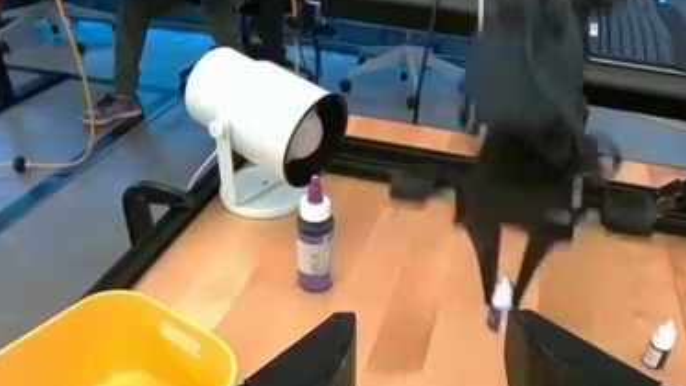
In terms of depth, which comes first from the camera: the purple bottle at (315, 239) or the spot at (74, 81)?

The purple bottle at (315, 239).

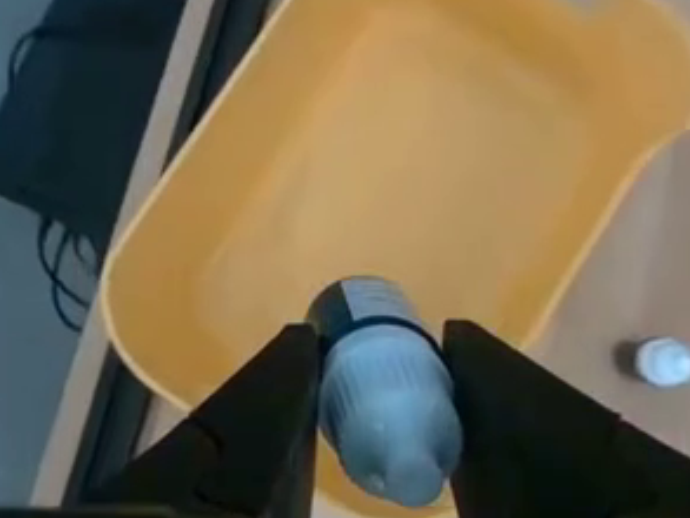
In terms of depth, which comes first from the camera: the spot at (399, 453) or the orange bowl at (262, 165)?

The spot at (399, 453).

